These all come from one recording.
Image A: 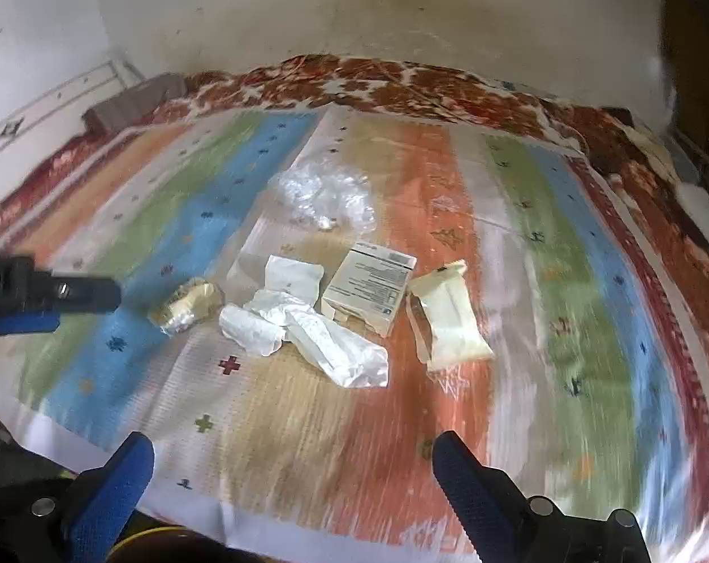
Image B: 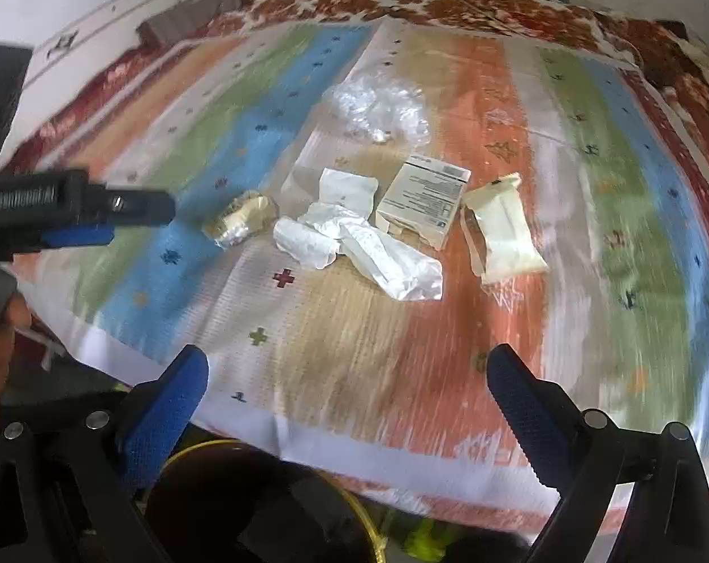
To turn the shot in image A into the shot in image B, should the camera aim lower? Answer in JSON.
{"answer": "yes"}
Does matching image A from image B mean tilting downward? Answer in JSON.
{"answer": "no"}
